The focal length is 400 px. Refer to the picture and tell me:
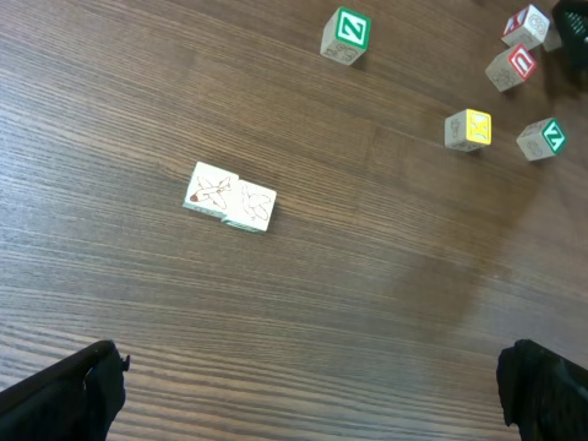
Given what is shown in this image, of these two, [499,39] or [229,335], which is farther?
[499,39]

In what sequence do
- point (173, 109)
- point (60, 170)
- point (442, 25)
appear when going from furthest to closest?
point (442, 25) → point (173, 109) → point (60, 170)

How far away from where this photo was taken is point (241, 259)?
1.014ft

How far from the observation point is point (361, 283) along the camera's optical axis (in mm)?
340

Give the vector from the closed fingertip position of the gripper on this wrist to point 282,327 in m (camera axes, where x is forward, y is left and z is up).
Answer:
(0.220, 0.013, -0.051)

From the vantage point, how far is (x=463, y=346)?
36.9cm

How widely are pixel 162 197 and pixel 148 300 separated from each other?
74mm

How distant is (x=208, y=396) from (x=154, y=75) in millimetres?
240

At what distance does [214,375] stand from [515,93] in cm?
40.8

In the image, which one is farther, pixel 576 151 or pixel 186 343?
pixel 576 151

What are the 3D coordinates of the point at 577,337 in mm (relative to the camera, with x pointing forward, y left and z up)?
(418, -313, -129)

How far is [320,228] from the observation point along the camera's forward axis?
1.087 feet

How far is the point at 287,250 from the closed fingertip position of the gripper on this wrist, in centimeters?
22.6

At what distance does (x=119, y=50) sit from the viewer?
293 millimetres

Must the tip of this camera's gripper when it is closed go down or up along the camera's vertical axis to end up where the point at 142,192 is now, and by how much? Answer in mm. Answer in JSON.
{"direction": "up", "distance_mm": 54}

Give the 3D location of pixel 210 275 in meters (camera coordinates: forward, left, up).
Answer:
(0.301, 0.062, -0.041)

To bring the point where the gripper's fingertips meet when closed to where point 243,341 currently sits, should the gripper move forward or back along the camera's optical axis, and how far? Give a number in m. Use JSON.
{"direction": "forward", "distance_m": 0.210}

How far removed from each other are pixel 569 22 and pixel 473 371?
360 mm

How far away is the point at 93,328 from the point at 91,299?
0.020 metres

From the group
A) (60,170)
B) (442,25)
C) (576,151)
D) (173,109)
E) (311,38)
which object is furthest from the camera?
(576,151)

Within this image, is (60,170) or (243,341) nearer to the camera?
(60,170)

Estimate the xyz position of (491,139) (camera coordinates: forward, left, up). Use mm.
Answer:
(400, -205, 84)

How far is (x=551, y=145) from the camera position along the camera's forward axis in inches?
15.25

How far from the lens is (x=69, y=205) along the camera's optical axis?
0.275m

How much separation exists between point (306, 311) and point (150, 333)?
0.118m

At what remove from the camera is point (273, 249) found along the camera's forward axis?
1.042 feet

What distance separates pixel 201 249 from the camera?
0.300m
